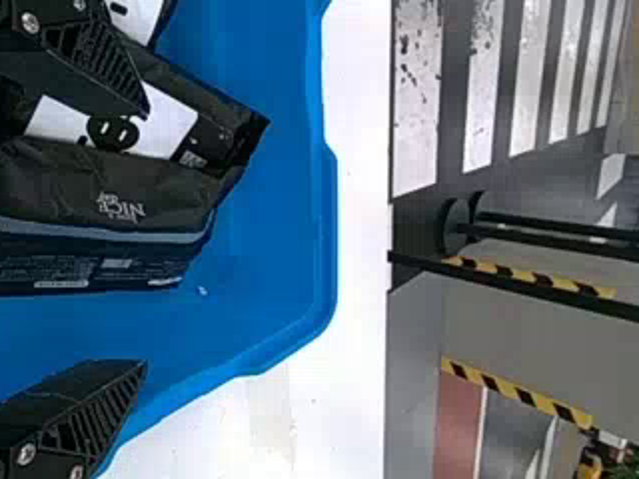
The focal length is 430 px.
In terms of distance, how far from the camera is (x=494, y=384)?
2447 mm

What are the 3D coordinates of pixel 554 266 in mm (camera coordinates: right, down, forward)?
(1233, 142, 2301)

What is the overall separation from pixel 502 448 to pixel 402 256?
3.361 meters

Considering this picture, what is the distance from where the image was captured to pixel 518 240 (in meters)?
2.207

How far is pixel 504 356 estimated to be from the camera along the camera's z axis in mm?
2377

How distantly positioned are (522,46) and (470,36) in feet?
2.674

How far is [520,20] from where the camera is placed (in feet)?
8.716

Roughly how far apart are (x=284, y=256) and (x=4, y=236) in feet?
0.529

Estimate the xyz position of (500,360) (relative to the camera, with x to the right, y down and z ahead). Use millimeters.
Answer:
(988, 663, 2392)

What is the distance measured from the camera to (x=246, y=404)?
0.354 m

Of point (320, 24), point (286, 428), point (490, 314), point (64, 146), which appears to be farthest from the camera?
point (490, 314)

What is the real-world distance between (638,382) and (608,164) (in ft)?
16.464

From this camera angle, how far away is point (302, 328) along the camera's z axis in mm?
282

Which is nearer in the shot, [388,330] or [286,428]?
[286,428]

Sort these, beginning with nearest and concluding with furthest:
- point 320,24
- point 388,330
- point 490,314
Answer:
point 320,24 < point 388,330 < point 490,314

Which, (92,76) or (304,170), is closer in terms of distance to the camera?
(92,76)

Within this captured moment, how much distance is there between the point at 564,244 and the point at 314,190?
2.138 metres

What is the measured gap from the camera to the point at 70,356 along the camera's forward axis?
0.749ft

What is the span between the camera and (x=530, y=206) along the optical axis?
354.4cm

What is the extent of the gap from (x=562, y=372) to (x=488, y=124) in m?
1.429

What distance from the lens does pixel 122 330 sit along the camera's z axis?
24.9cm

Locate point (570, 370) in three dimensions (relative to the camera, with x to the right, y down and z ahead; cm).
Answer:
(124.0, 64.9, 216.7)
